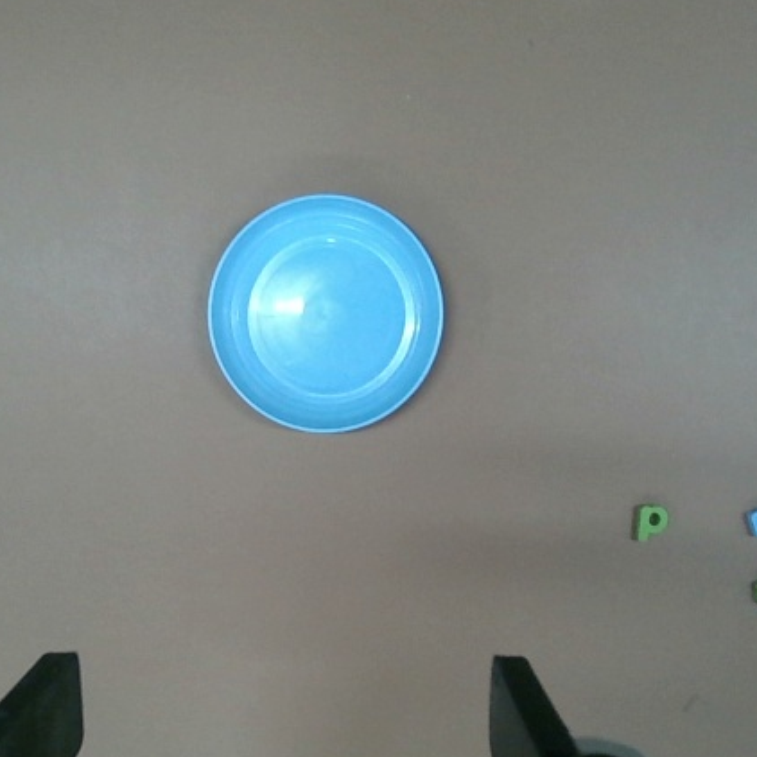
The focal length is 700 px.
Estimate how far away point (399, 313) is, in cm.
60.0
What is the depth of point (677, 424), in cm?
60.9
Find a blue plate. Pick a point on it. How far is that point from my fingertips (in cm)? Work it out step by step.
Where the fingertips would meet: at (285, 695), depth ≈ 16.4 cm
Blue plate: at (325, 307), depth ≈ 60.4 cm
Forward = object depth - fingertip depth = 60.4 - 16.4 = 44.0 cm
Right of the fingertips ≈ 0.8 cm
Down from the fingertips ≈ -17.1 cm
Distance = √(forward² + right² + down²) = √(44.0² + 0.8² + (-17.1)²) = 47.2 cm
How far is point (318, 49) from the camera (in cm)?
58.9
